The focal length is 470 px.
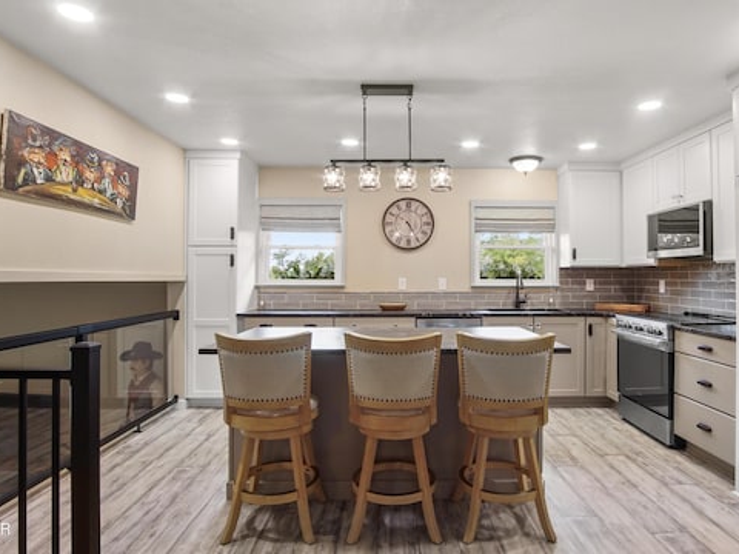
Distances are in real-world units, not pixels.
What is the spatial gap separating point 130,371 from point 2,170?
2132 millimetres

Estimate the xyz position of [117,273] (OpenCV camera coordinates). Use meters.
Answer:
(-1.77, -0.03, 3.49)

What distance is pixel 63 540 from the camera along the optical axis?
2413 mm

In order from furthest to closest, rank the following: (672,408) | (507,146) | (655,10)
(507,146) → (672,408) → (655,10)

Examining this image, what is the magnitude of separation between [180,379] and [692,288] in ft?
15.6

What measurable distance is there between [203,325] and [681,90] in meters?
4.26

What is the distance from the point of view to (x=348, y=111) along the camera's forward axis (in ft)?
11.0

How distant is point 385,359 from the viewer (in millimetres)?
2079

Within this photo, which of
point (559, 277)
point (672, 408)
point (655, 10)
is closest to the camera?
point (655, 10)

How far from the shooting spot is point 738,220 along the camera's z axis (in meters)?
2.49

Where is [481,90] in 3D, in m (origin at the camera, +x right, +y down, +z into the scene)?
(0.71, -1.18, 2.90)

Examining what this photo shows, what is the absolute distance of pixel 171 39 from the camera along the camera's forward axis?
8.00 feet

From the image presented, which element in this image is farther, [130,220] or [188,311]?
[188,311]

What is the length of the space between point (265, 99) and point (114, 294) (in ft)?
9.07

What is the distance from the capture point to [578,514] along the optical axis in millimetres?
2403

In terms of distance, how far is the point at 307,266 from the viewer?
513cm

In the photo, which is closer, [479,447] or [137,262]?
[479,447]

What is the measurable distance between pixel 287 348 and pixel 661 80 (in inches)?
105

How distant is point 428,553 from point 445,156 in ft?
11.3

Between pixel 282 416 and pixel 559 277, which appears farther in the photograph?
pixel 559 277

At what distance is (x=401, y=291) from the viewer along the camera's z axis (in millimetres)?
5031

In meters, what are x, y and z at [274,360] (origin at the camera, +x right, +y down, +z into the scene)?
(-0.42, 0.38, 2.14)

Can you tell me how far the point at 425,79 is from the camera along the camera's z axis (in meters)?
2.76
